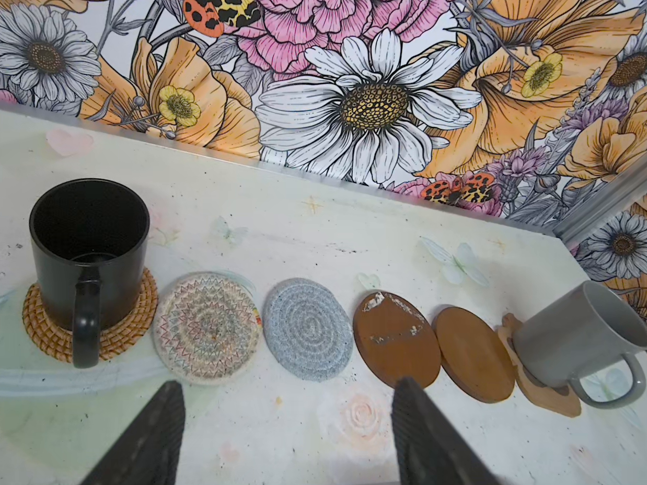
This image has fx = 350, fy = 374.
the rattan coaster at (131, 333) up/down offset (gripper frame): Down by 15 centimeters.
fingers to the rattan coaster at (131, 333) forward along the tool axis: 17 centimeters.
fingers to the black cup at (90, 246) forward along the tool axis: 22 centimeters.
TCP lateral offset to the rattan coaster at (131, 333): Left by 14 centimeters.
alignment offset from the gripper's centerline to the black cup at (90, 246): Left by 18 centimeters, then down by 10 centimeters.
